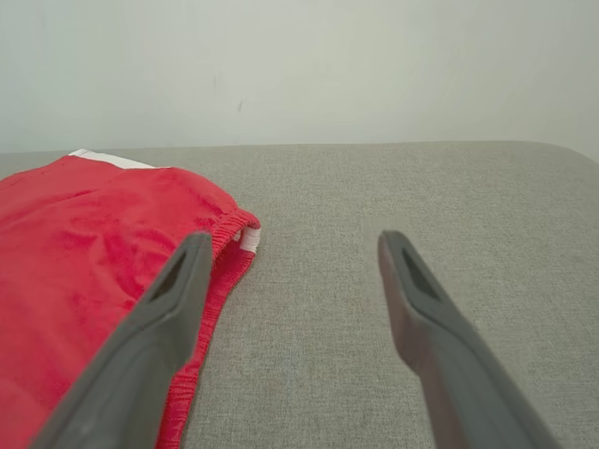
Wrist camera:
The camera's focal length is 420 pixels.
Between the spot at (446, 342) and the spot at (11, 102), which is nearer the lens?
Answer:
the spot at (446, 342)
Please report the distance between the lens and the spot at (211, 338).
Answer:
24.8cm
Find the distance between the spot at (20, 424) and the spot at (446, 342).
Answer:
21.0cm
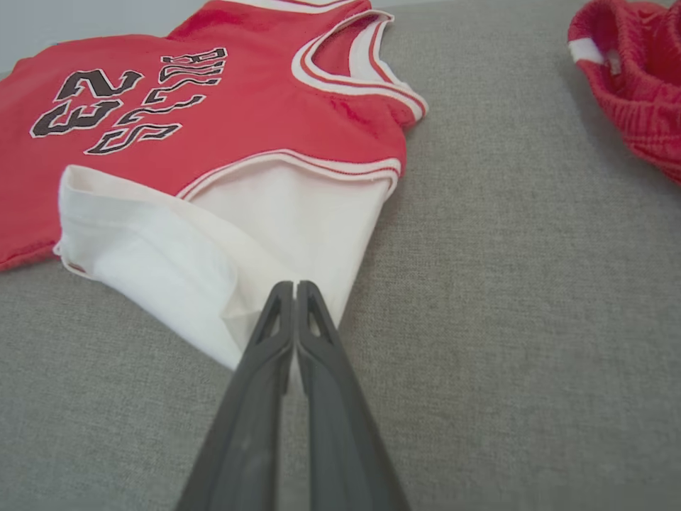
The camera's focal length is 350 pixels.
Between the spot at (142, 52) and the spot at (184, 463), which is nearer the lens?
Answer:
the spot at (184, 463)
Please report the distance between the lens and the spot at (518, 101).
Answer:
19.7cm
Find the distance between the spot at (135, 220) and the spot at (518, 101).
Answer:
20.2cm
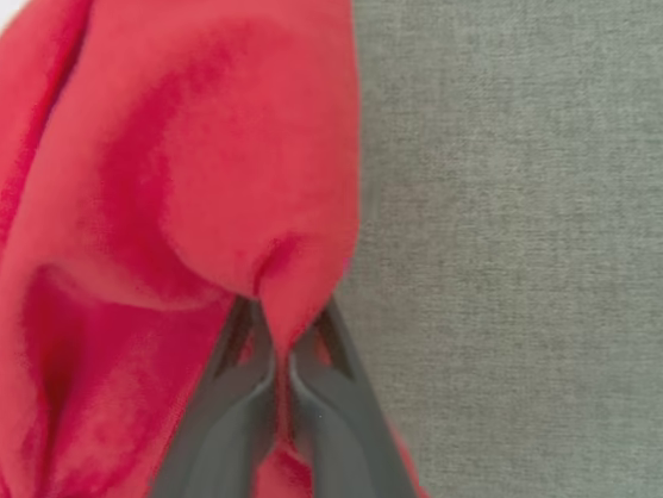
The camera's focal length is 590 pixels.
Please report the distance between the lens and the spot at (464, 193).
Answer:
16.3cm
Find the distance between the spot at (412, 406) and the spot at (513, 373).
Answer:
2.9cm
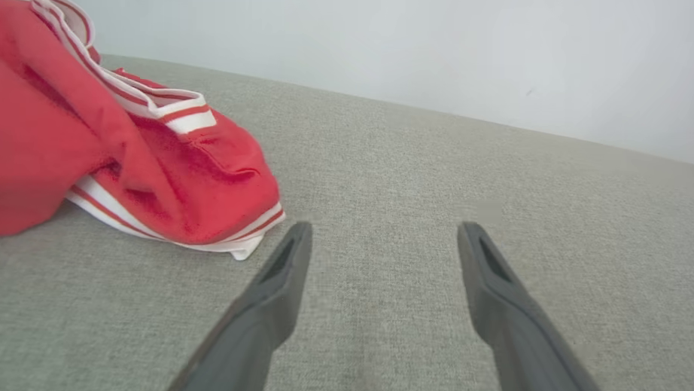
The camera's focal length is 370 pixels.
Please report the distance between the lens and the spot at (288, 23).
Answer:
50.4cm
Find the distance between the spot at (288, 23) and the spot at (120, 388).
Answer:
47.2cm
